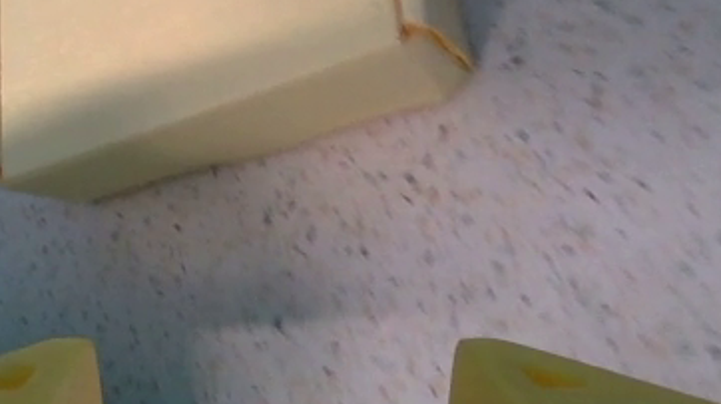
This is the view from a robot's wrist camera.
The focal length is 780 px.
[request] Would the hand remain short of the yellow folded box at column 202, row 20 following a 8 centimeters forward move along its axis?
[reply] Yep.
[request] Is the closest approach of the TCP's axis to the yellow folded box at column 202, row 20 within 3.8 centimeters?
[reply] Yep.
